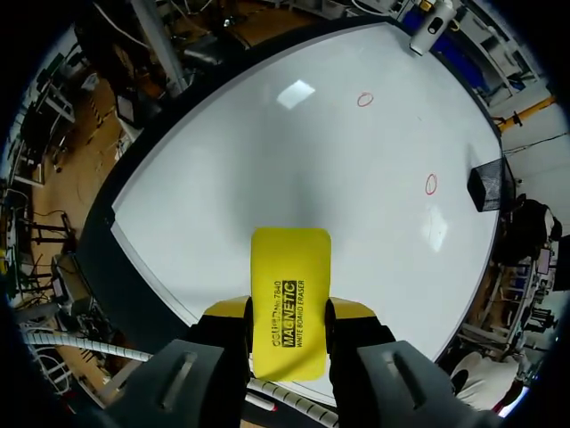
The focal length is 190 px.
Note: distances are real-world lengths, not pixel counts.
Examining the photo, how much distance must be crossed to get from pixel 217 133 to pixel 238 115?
3.4 cm

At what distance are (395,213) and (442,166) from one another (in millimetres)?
148

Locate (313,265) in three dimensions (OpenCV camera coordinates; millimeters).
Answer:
(13, 26, 99)

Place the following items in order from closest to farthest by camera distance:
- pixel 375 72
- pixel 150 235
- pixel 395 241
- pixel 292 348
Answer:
pixel 292 348, pixel 150 235, pixel 395 241, pixel 375 72

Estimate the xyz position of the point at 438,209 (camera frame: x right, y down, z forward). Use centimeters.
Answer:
(22.7, -1.4, 22.0)

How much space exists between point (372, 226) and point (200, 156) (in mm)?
215

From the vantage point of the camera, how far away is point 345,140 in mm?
210

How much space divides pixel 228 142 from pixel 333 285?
20.1 centimetres

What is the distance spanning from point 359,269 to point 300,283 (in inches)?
5.05

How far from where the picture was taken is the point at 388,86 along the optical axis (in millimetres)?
232

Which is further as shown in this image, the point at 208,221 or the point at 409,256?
the point at 409,256

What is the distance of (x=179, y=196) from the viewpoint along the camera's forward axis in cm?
18.5

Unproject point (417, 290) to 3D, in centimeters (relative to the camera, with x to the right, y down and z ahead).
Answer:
(18.0, 10.1, 20.6)

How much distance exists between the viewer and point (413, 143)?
0.22 metres

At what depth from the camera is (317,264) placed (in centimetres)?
9.9

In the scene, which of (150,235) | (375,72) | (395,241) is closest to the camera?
(150,235)

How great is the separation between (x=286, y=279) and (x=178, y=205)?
15.7 centimetres

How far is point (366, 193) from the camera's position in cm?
20.7

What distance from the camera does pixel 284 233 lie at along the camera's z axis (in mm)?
103

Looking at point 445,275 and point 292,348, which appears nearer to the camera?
point 292,348

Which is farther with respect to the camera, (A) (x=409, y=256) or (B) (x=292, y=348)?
(A) (x=409, y=256)

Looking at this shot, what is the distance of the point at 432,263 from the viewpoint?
0.694 ft

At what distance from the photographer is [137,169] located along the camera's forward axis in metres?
0.18
